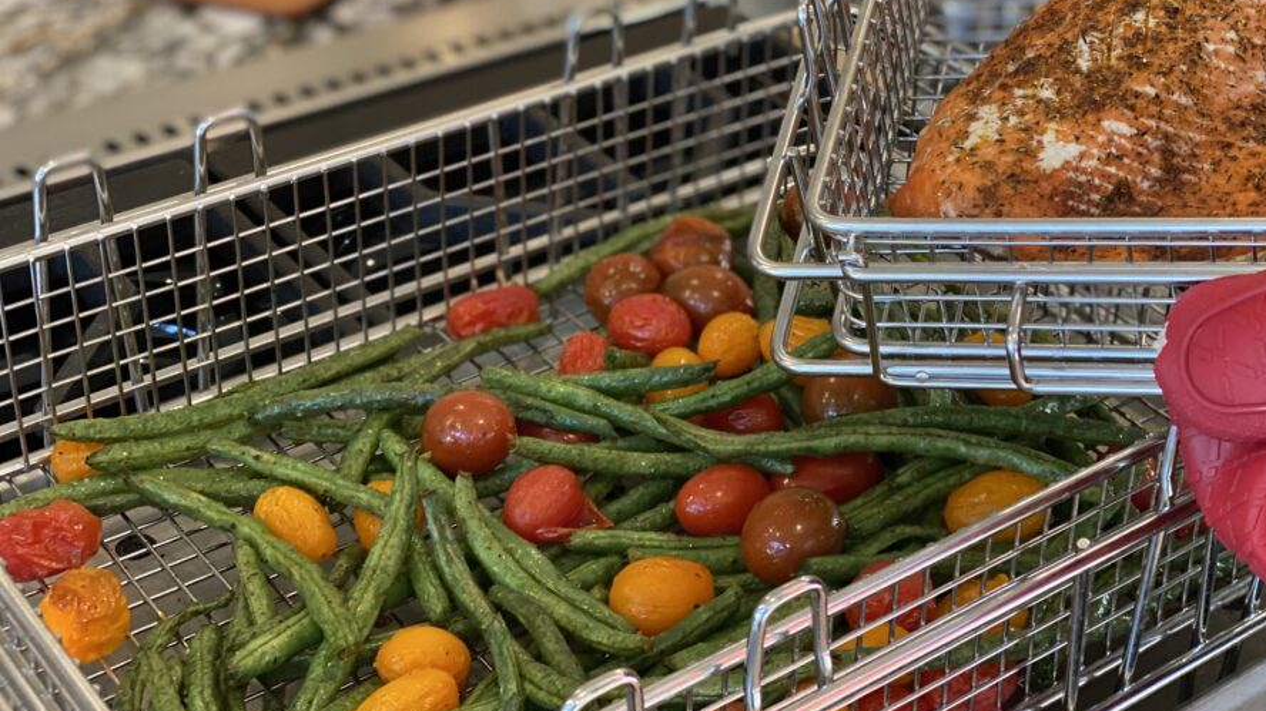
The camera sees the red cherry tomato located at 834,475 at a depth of 719 millimetres.
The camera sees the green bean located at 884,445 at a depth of 713 millimetres.
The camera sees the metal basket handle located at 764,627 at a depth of 585 millimetres.
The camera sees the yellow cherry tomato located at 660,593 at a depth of 677 millimetres.
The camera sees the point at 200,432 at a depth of 742 millimetres.
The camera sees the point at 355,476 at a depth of 724 millimetres.
